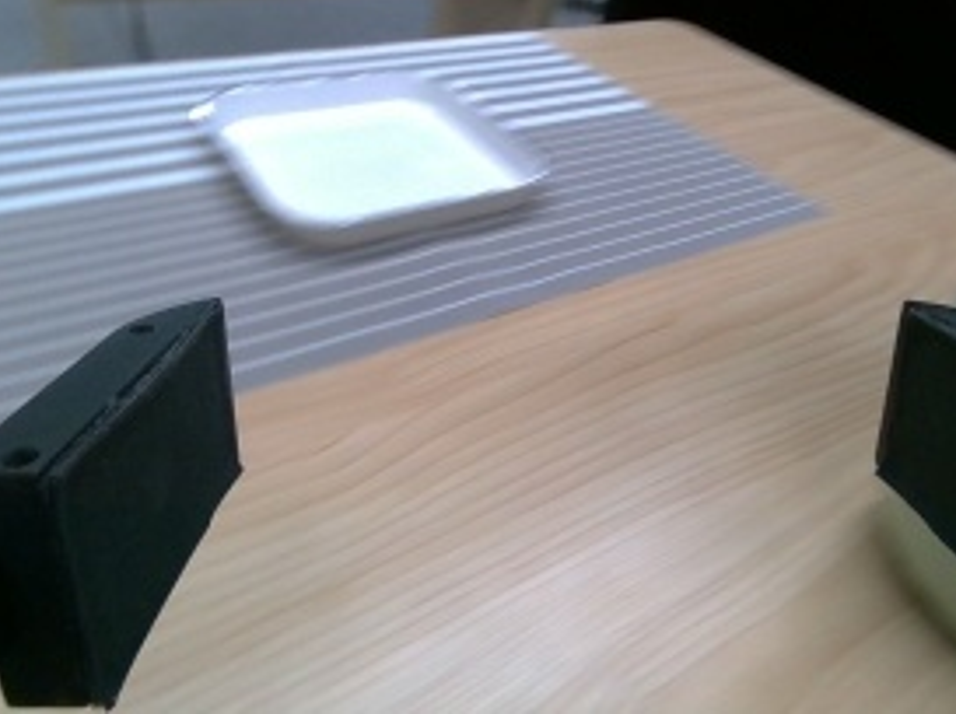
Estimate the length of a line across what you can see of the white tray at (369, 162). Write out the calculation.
Physical span: about 15.4 cm
Opposite edges: (235, 172), (520, 143)
Span in the image = sqrt((520 - 235)^2 + (172 - 143)^2) = 286 px
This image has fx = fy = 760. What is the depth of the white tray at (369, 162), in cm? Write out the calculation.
Distance from the camera = focal length * physical span / span in the image = 760 * 15.4 / 286 = 40.9 cm
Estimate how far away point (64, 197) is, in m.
0.353
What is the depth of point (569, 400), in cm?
29.3
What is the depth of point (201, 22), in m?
2.262
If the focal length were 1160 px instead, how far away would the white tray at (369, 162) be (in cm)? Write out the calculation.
Distance from the camera = focal length * physical span / span in the image = 1160 * 15.4 / 286 = 62.5 cm
